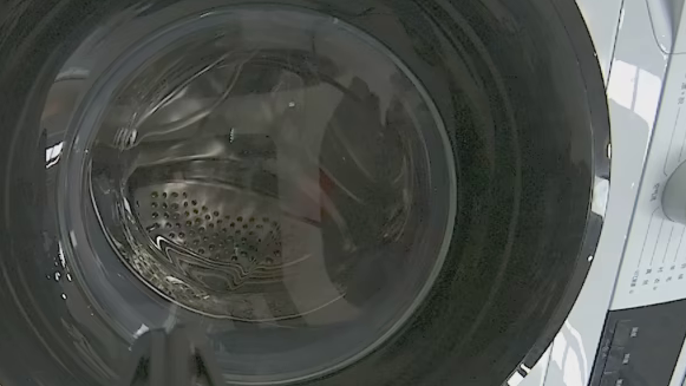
What is the true 3D distance from pixel (602, 274) to pixel (674, 374) (inches)? 4.9 in.
Report the depth value at pixel (602, 274). Measure in inches. 18.2 in.
How far does the camera sit from pixel (674, 374) (inches)? 20.4 in.
Give the depth of pixel (295, 331) relative to the camera. Measure in inches. 18.4 in.
